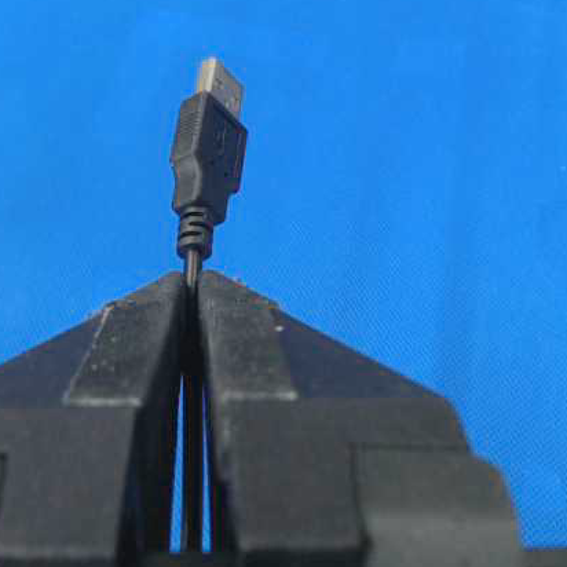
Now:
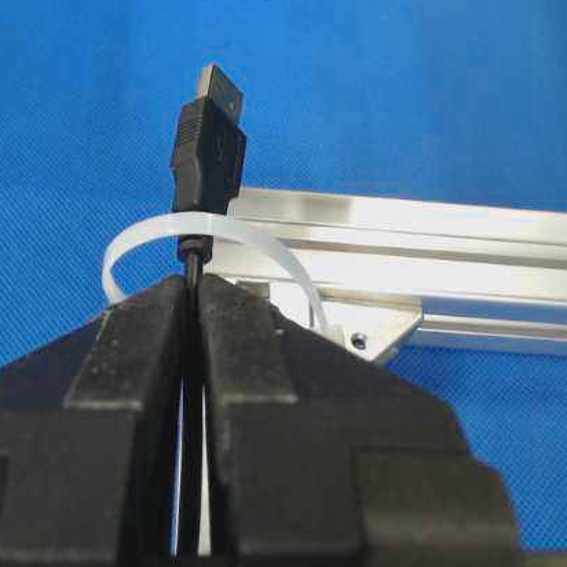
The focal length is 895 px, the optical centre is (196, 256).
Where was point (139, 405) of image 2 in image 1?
on the gripper
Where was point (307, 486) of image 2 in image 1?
on the gripper
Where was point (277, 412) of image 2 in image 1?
on the gripper
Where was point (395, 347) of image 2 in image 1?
out of view
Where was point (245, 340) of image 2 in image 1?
on the gripper
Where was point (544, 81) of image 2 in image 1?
out of view
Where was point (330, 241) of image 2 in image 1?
out of view
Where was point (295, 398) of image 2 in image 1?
on the gripper
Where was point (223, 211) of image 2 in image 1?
moved
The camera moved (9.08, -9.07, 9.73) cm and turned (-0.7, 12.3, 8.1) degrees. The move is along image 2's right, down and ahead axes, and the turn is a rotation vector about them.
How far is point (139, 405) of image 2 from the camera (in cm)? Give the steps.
In image 1: it moves with the camera, so can't triangulate
Estimated depth ≈ 9.7 cm
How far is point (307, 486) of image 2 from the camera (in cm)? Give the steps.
In image 1: it moves with the camera, so can't triangulate
Estimated depth ≈ 7.9 cm
